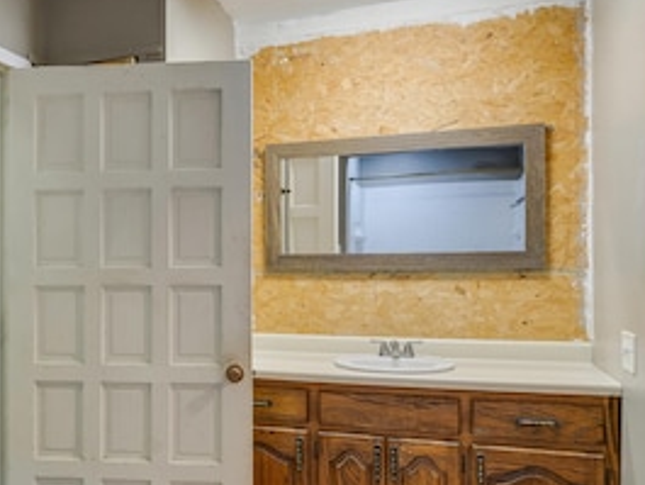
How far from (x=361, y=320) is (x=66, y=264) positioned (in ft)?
4.67

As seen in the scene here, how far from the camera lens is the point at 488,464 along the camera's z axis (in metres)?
2.38

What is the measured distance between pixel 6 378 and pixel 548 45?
2.64m

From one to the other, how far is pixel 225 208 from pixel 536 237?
1.43 meters

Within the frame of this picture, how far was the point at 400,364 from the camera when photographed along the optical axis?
2707 millimetres

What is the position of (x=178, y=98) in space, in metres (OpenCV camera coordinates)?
(-0.54, -0.51, 2.28)

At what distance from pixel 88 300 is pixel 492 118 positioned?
1926 mm

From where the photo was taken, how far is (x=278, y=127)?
321cm

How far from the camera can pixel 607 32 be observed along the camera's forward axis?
258 centimetres

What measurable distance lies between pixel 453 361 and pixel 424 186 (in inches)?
31.3

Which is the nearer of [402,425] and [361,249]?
[402,425]

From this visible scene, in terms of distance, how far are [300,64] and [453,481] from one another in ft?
6.60

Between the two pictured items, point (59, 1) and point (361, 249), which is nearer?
point (59, 1)

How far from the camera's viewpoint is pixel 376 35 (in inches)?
124

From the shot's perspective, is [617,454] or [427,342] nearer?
[617,454]

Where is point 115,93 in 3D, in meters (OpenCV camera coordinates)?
(-0.77, -0.54, 2.26)

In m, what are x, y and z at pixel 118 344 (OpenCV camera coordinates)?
(-0.76, 0.38, 2.21)

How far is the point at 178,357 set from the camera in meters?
2.21

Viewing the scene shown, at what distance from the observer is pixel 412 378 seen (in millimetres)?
2441

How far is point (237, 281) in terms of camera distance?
2213 millimetres

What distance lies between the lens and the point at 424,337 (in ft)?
9.87
